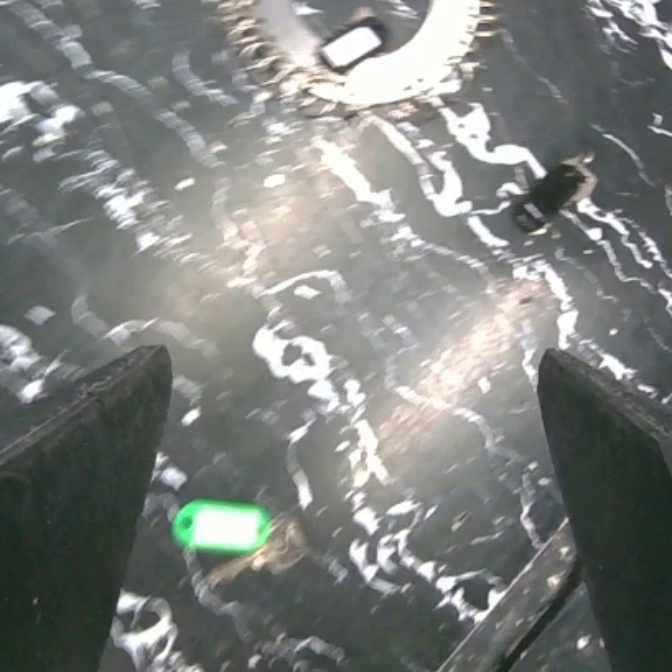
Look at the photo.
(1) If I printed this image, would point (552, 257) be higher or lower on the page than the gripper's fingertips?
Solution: higher
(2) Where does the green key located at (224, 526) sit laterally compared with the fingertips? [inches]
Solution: 2.8 left
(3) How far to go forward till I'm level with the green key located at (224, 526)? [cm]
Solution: 3.8
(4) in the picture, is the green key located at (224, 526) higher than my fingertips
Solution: no
